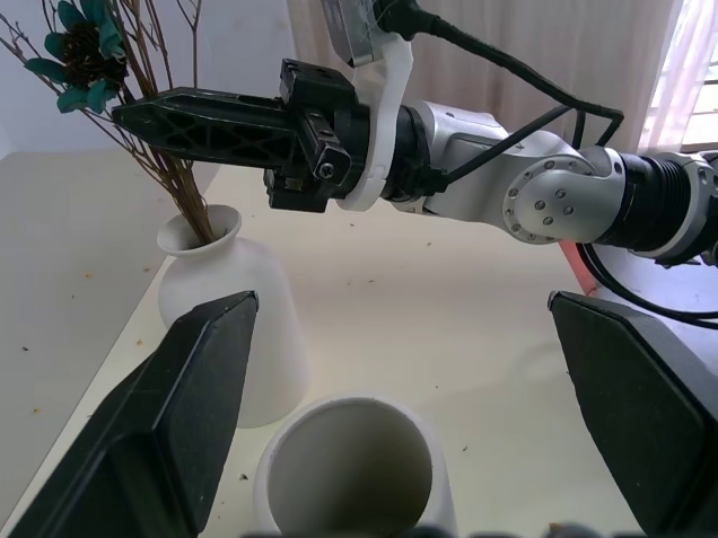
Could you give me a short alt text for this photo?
Robot arm and gripper above white vases
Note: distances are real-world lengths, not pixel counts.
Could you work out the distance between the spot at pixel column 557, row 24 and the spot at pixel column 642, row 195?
1.016 m
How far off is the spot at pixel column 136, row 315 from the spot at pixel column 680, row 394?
0.431 m
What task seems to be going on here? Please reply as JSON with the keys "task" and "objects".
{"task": "arranging or handling vases and dried stems with robot arms", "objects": ["white vases", "dried stems", "teal flower"]}
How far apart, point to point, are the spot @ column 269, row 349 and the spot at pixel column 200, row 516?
0.218 m
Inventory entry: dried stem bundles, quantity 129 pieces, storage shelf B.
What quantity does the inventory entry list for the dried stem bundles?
129 pieces
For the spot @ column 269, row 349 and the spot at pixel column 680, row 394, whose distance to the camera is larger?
the spot @ column 269, row 349
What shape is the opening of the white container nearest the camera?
Its opening is round.
